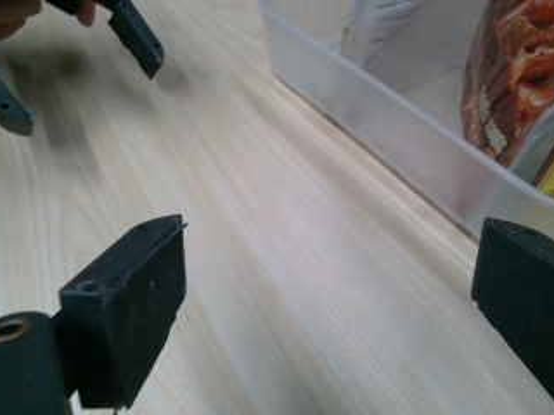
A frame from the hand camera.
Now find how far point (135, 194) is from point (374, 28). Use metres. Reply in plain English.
Straight line: 0.158 m.
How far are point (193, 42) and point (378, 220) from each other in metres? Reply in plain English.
roughly 0.218 m
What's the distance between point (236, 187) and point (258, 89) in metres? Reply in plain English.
I get 0.092 m.
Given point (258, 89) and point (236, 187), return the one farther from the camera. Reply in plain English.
Probably point (258, 89).
